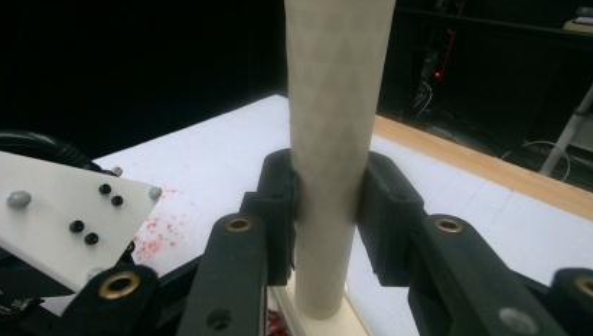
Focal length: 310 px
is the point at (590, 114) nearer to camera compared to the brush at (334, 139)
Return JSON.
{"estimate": false}
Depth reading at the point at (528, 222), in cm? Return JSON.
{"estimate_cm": 31.4}
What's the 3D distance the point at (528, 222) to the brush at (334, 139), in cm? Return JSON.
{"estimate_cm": 33.1}
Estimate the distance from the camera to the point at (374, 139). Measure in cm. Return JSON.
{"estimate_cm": 45.1}
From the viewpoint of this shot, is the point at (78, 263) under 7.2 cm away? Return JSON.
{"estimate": false}
